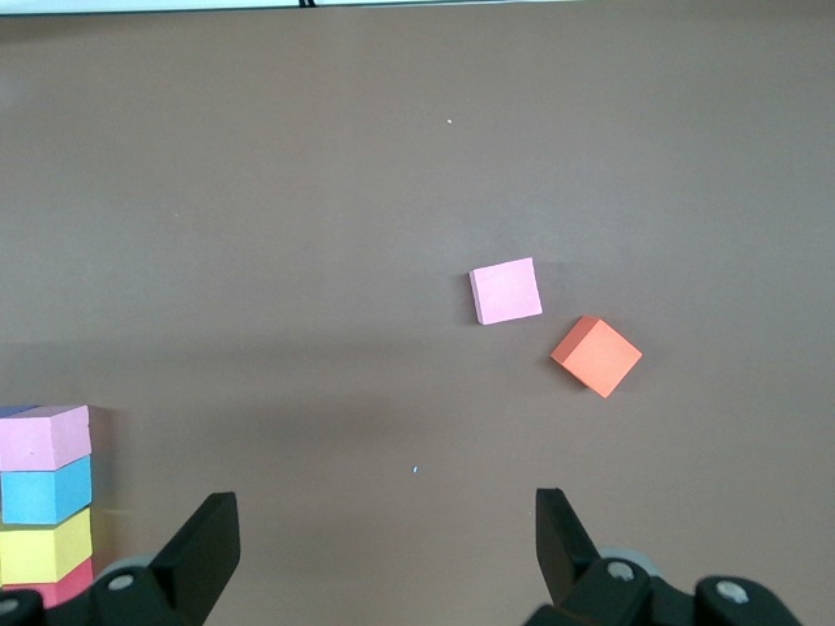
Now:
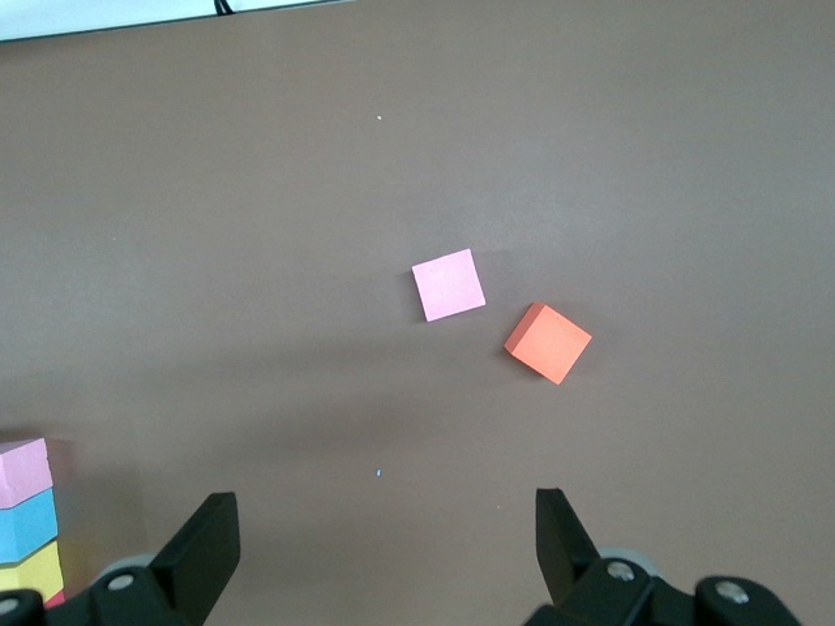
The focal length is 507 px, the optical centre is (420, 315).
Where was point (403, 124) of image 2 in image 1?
[472, 129]
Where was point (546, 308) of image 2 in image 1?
[599, 322]
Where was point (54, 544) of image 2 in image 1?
[87, 511]
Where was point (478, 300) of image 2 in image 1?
[534, 308]
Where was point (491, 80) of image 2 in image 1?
[562, 94]
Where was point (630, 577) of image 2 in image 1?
on the gripper
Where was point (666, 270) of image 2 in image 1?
[716, 296]
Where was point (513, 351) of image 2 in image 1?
[563, 361]
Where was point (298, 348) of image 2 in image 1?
[347, 340]
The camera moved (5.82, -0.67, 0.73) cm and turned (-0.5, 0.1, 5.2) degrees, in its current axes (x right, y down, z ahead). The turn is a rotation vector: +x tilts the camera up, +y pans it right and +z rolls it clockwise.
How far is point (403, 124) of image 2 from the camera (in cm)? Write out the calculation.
Match in image 1: (472, 129)
Lens distortion: small
Corrected for the turn = (472, 129) rotated by (0.5, -0.1, -5.2) degrees = (454, 120)
Disparity in x = 454 - 403 = 51 px
Pixels from centre = 454 - 420 = 34 px
Depth = (focal length · move right - pixels from centre · move ahead) / disparity = (507 · 5.82 - 34 · 0.73) / 51 = (2950.74 - 24.82) / 51 = 2925.92 / 51 = 57.4 cm
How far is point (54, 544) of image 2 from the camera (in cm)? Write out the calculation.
Match in image 1: (87, 511)
Lens distortion: small
Corrected for the turn = (87, 511) rotated by (0.5, -0.1, -5.2) degrees = (106, 535)
Disparity in x = 106 - 54 = 52 px
Pixels from centre = 106 - 420 = -314 px
Depth = (focal length · move right - pixels from centre · move ahead) / disparity = (507 · 5.82 - (-314) · 0.73) / 52 = (2950.74 - (-229.22)) / 52 = 3179.96 / 52 = 61.2 cm
